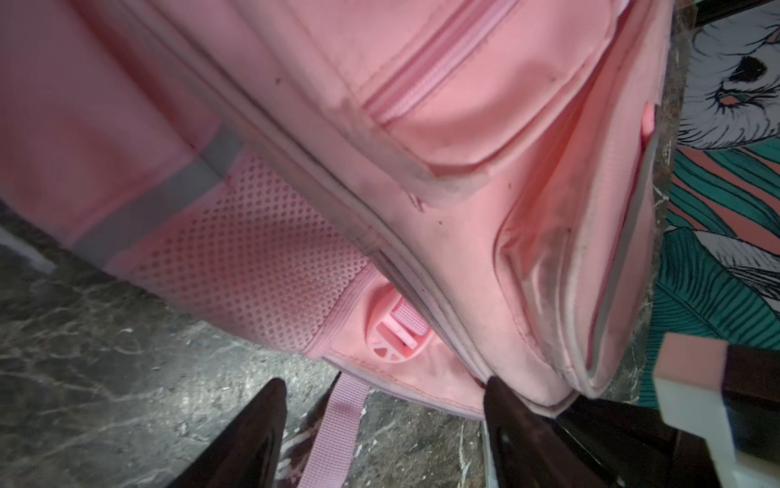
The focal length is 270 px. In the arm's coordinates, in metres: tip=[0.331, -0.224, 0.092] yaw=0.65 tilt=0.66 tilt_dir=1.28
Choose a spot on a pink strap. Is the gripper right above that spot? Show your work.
Pink strap: pixel (337, 422)
Where the gripper would land: (335, 347)
Offset right in the picture ≈ 0.016 m
Offset up in the picture ≈ -0.065 m
Picture right, in the arm's axes = (cos(yaw), sin(yaw)) = (cos(0.65), sin(0.65)) = (0.796, 0.605)
Picture up, in the arm's axes = (-sin(yaw), cos(yaw)) = (-0.605, 0.796)
Move = offset right × picture right + offset up × picture up = 0.016 × (0.796, 0.605) + (-0.065) × (-0.605, 0.796) = (0.052, -0.042) m
New position = tip + move = (0.331, -0.224) + (0.052, -0.042) = (0.383, -0.266) m
Distance to move = √(0.052² + (-0.042)²) = 0.067 m
Lined up (within 0.02 m)? 0.067 ≥ 0.02, so no
